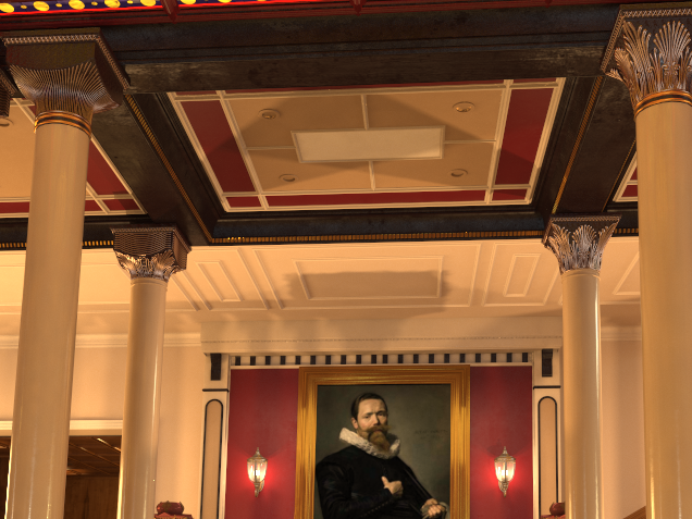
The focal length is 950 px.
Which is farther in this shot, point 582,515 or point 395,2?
point 582,515

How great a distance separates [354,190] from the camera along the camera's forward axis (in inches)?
375

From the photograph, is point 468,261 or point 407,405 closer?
point 468,261

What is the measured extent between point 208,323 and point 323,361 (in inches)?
71.3

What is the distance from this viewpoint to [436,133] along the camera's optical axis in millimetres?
8457

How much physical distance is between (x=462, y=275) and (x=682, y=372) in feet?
21.6

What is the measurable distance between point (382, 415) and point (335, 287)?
2324 millimetres

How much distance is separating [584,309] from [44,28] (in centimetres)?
525

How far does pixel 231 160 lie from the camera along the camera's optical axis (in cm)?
897

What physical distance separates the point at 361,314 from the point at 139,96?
6.68 m

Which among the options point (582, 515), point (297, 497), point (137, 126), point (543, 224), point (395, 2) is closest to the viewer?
point (395, 2)

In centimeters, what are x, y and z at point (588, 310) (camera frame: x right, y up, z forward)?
(229, -49, 904)

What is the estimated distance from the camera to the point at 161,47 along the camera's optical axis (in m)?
6.91

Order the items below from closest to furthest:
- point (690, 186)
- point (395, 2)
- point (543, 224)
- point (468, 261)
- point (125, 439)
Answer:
point (690, 186)
point (395, 2)
point (125, 439)
point (543, 224)
point (468, 261)

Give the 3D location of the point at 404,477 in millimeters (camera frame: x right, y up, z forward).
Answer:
(891, -3127, 13440)

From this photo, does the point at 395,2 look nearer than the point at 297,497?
Yes

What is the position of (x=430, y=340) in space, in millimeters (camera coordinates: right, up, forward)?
(1236, -1163, 13763)

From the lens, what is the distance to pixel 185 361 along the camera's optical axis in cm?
1459

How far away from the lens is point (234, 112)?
8.17m

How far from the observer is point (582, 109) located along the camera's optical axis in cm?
769

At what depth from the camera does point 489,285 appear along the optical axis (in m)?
12.5

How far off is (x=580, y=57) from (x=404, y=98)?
159 centimetres

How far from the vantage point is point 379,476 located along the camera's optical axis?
13470 millimetres
